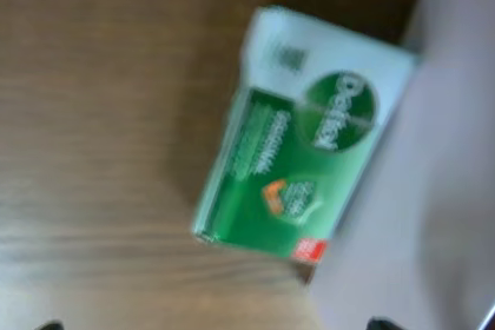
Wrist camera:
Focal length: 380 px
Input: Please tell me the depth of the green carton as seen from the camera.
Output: 126 mm
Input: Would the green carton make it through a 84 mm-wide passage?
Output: yes
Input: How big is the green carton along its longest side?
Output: 83 mm
